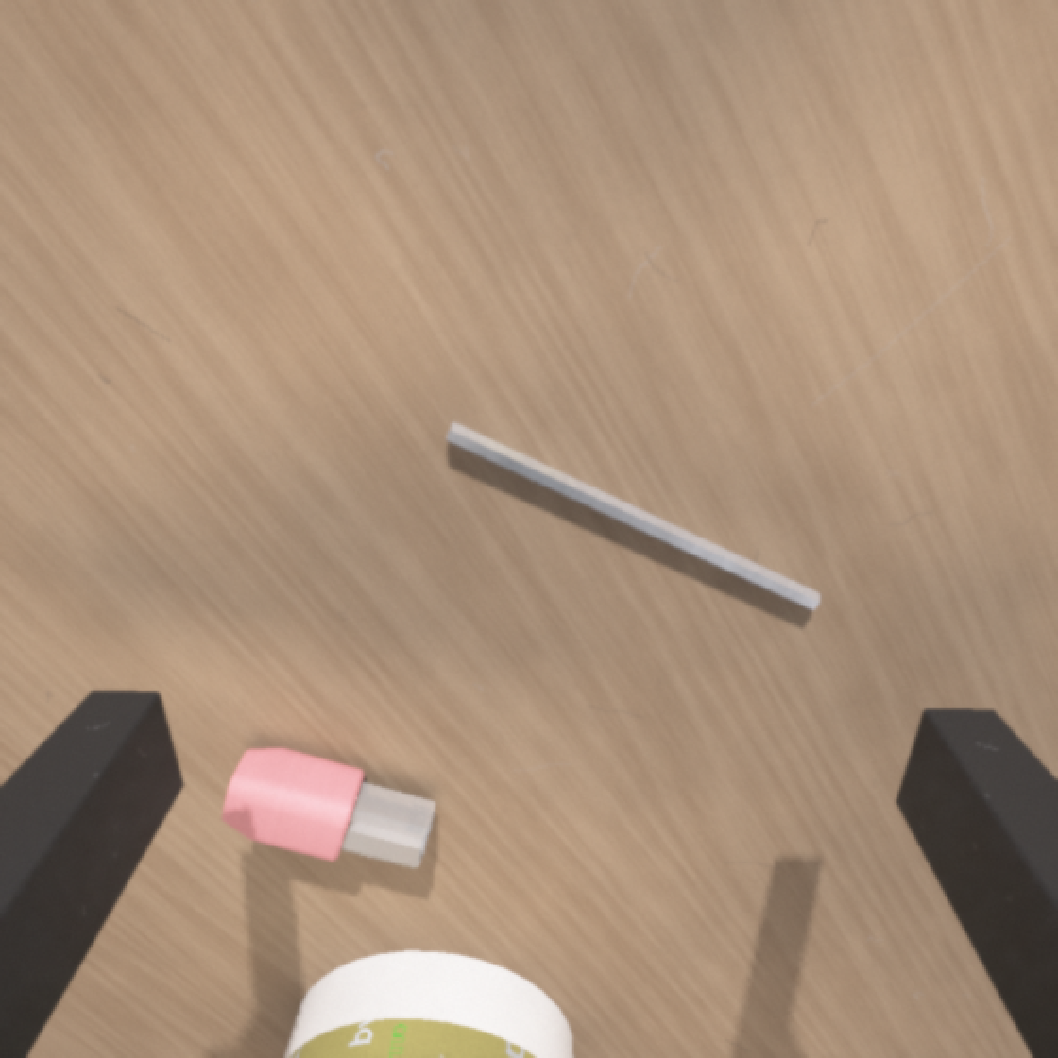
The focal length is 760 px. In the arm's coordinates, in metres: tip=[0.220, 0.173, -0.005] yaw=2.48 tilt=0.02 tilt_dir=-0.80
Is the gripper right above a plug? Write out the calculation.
Plug: at (324, 809)
Spot straight below the gripper: (544, 613)
Error right in the image ≈ -0.039 m
Error up in the image ≈ -0.036 m
Image right, in the arm's axes = (cos(yaw), sin(yaw)) = (cos(2.48), sin(2.48)) = (-0.789, 0.614)
Image up, in the arm's axes = (-sin(yaw), cos(yaw)) = (-0.614, -0.789)
Move = error right × image right + error up × image up = -0.039 × (-0.789, 0.614) + (-0.036) × (-0.614, -0.789) = (0.053, 0.004) m
New position = tip + move = (0.220, 0.173) + (0.053, 0.004) = (0.273, 0.177) m
Distance to move = √(0.053² + 0.004²) = 0.053 m
Lined up (within 0.02 m)? 0.053 ≥ 0.02, so no
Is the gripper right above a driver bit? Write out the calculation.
Driver bit: at (630, 516)
Spot straight below the gripper: (544, 613)
Error right in the image ≈ 0.013 m
Error up in the image ≈ 0.020 m
Image right, in the arm's axes = (cos(yaw), sin(yaw)) = (cos(2.48), sin(2.48)) = (-0.789, 0.614)
Image up, in the arm's axes = (-sin(yaw), cos(yaw)) = (-0.614, -0.789)
Move = error right × image right + error up × image up = 0.013 × (-0.789, 0.614) + 0.020 × (-0.614, -0.789) = (-0.023, -0.008) m
New position = tip + move = (0.220, 0.173) + (-0.023, -0.008) = (0.197, 0.165) m
Distance to move = √((-0.023)² + (-0.008)²) = 0.024 m
Lined up (within 0.02 m)? 0.024 ≥ 0.02, so no
